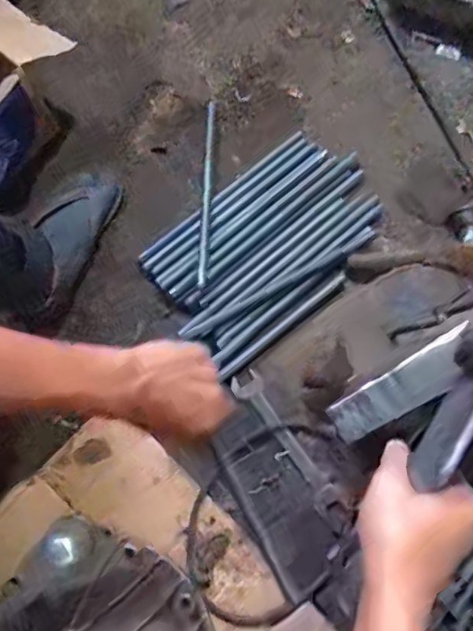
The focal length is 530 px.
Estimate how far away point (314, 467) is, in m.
0.755
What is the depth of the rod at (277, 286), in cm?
80.7
